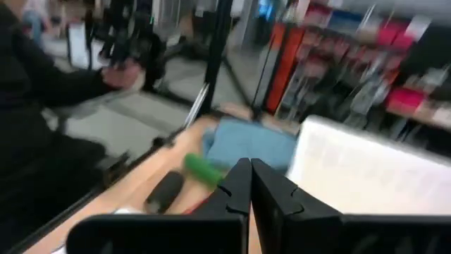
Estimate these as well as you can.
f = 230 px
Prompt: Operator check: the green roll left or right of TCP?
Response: left

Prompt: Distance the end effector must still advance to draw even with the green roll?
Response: 35.9 centimeters

